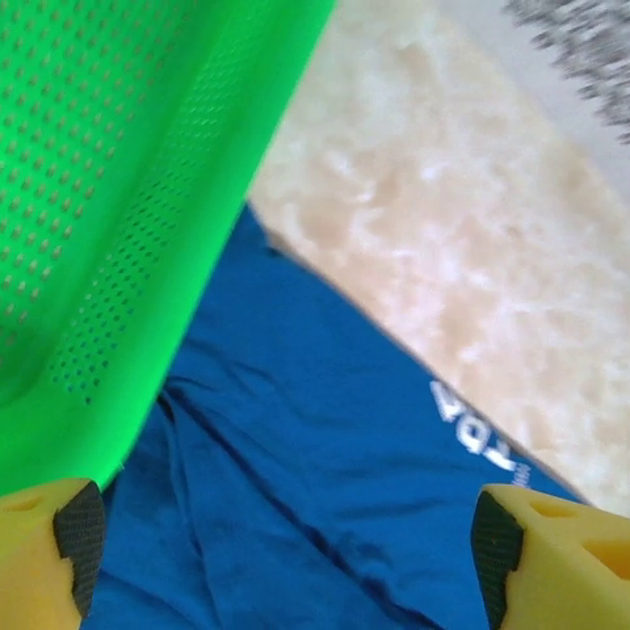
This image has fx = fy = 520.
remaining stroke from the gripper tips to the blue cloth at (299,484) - 162 mm
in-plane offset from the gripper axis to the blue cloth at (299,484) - right 7 mm; down 150 mm
